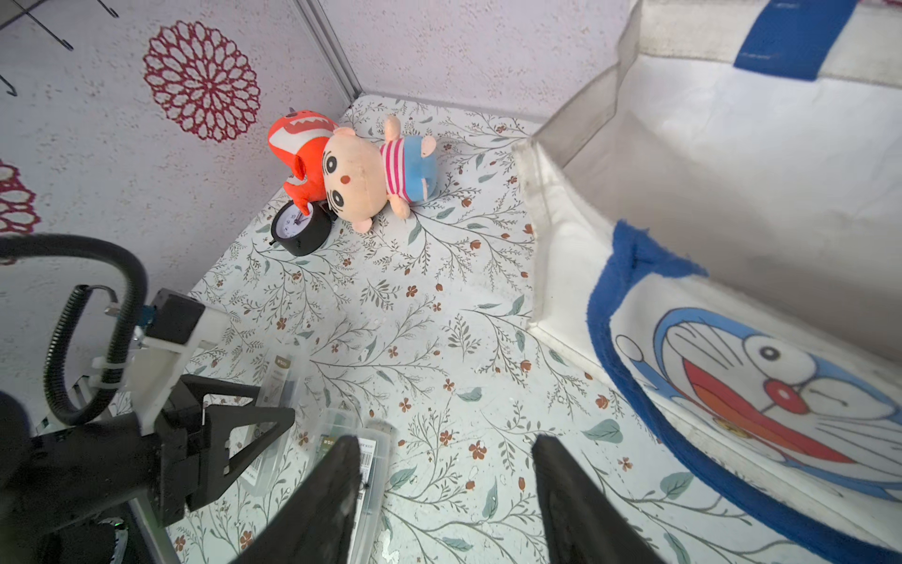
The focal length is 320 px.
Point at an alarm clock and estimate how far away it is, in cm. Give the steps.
Pixel: (299, 231)
Edges: (270, 227), (329, 229)
Apparent span = sqrt((329 - 270)^2 + (229 - 227)^2) = 59 px
True span ≈ 9.9 cm
Distance = focal length * true span / apparent span = 320 * 9.9 / 59 = 53.7 cm
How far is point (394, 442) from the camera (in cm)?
34.9
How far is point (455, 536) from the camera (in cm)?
29.4
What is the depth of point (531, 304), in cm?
37.3
